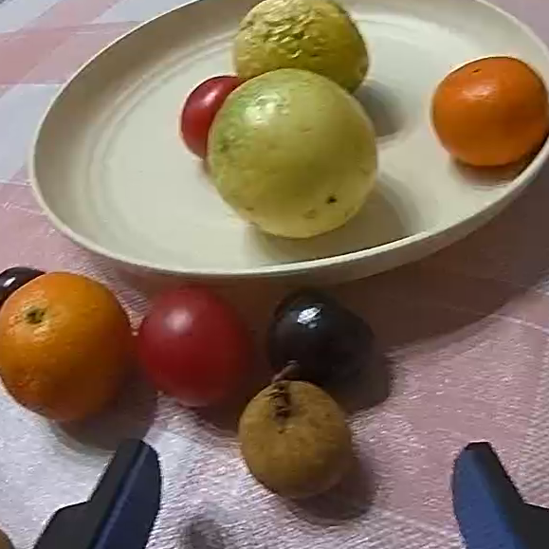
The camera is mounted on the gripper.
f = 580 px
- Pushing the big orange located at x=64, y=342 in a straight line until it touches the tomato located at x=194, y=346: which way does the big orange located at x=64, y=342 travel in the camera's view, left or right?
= right
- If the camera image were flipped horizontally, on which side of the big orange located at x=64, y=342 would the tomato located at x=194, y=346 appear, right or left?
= left
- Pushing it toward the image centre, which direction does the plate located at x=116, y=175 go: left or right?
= right
